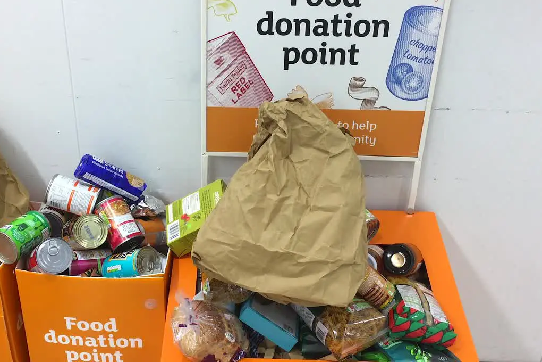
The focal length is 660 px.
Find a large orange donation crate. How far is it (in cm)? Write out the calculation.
Location: (387, 235)
Opposite edges: (169, 298), (451, 270)
Apparent span = sqrt((451 - 169)^2 + (298 - 270)^2) = 283 px
Actual span ≈ 55.8 cm
Distance from the camera = focal length * actual span / apparent span = 660 * 55.8 / 283 = 130.1 cm
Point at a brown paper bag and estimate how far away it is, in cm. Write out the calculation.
Location: (292, 213)
Opposite edges: (278, 301), (308, 100)
Apparent span = sqrt((308 - 278)^2 + (301 - 100)^2) = 203 px
Actual span ≈ 33.8 cm
Distance from the camera = focal length * actual span / apparent span = 660 * 33.8 / 203 = 109.9 cm
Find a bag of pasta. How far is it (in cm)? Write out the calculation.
Location: (346, 327)
Opposite edges: (292, 307), (388, 331)
Apparent span = sqrt((388 - 292)^2 + (331 - 307)^2) = 99 px
Actual span ≈ 17.3 cm
Distance from the camera = focal length * actual span / apparent span = 660 * 17.3 / 99 = 115.3 cm
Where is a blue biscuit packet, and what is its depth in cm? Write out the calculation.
Location: (110, 177)
Opposite edges: (79, 164), (143, 191)
Apparent span = sqrt((143 - 79)^2 + (191 - 164)^2) = 69 px
Actual span ≈ 14.1 cm
Distance from the camera = focal length * actual span / apparent span = 660 * 14.1 / 69 = 134.9 cm
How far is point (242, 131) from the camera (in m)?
1.332
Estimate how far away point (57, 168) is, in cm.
143.8
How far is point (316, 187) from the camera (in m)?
1.134
